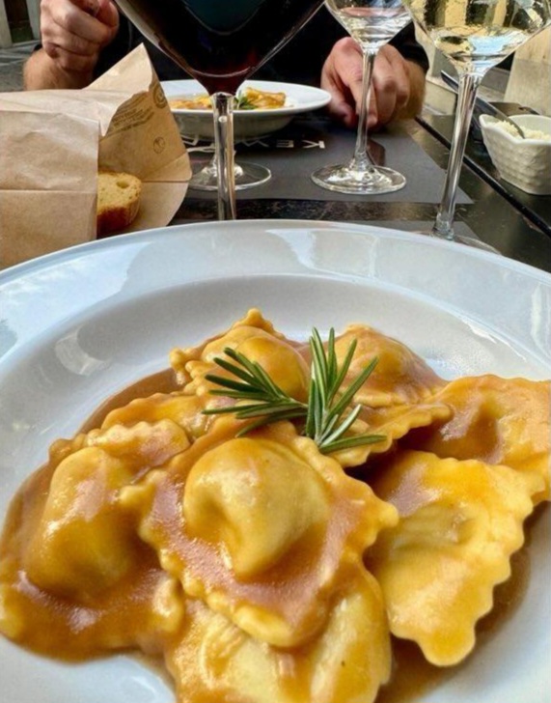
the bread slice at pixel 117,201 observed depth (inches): 34.9
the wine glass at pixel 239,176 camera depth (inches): 39.2
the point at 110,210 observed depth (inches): 34.6
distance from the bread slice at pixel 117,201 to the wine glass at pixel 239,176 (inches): 6.2
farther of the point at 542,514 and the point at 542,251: point at 542,251
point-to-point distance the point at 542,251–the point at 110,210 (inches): 14.9
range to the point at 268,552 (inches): 22.4
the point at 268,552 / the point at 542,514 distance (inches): 6.9
